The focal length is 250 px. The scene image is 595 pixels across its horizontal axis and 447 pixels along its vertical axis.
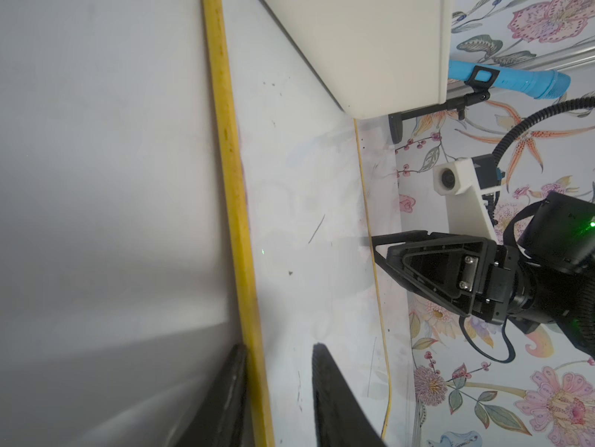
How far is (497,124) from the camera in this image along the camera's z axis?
2.092ft

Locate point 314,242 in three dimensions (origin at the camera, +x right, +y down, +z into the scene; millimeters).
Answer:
(10, 11, 160)

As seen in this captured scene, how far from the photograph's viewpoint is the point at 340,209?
0.718 ft

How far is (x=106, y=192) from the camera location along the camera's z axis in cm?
5.9

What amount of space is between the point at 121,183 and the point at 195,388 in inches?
2.55

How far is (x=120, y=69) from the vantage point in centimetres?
6.3

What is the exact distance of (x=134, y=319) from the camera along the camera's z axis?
65 mm

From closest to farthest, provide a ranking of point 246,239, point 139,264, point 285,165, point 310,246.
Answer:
point 139,264 < point 246,239 < point 285,165 < point 310,246

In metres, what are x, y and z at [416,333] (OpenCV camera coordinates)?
(0.321, 0.279, 0.705)

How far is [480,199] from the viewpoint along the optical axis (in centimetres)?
26.5

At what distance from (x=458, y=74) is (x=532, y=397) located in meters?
0.686

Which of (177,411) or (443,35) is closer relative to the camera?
(177,411)

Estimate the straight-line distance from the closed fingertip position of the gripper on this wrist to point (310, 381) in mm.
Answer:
63

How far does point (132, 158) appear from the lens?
6.5cm

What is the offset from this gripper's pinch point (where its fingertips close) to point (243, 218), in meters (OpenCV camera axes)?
(-0.016, -0.051, 0.001)

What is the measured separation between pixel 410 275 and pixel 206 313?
0.205m

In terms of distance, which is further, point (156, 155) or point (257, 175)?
point (257, 175)

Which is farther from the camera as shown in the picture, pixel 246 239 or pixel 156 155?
pixel 246 239

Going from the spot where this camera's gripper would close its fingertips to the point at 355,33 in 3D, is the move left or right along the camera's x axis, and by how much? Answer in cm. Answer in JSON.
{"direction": "right", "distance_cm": 3.9}

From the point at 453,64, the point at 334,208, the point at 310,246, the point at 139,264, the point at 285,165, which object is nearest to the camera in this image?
the point at 139,264

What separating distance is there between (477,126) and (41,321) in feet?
2.717

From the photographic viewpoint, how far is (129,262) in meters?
0.064

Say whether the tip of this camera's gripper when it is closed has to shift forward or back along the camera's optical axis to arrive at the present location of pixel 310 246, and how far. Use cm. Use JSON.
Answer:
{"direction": "forward", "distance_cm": 5.8}

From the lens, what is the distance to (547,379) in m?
0.588

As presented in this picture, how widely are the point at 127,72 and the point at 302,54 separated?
0.138m

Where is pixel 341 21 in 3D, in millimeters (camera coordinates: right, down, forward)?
(24, -106, 139)

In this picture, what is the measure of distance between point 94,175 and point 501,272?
29.1cm
